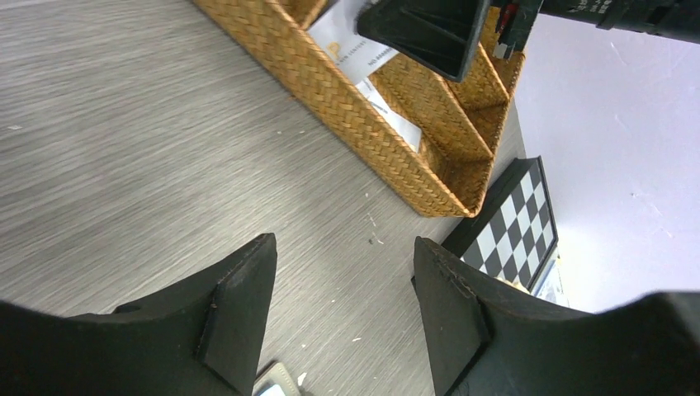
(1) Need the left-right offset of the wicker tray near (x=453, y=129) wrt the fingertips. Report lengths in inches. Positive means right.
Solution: 4.4
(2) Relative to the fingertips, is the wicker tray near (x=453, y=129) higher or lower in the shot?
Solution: higher
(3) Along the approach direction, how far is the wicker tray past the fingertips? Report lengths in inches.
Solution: 8.5
